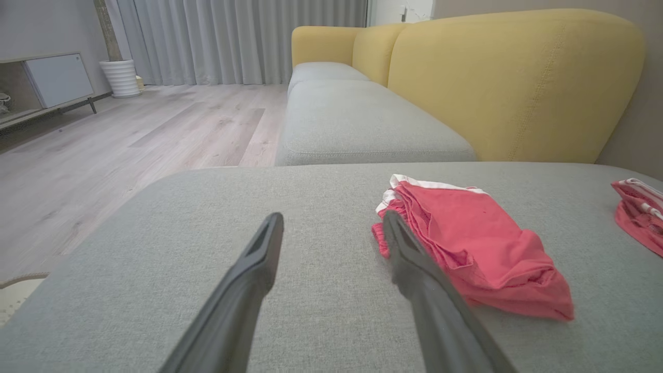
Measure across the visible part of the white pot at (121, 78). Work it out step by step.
Actual size ≈ 28.0 cm
Endpoints: (108, 81), (135, 75)
Size in pixels = sqrt((135 - 108)^2 + (81 - 75)^2) = 28 px
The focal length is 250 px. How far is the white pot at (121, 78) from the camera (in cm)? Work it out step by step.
Depth = focal length * actual size / size in pixels = 250 * 28.0 / 28 = 250.0 cm
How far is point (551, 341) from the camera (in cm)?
20.7
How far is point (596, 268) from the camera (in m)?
0.266
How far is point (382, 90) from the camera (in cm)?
127.1
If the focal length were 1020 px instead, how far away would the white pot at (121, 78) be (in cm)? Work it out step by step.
Depth = focal length * actual size / size in pixels = 1020 * 28.0 / 28 = 1020.0 cm
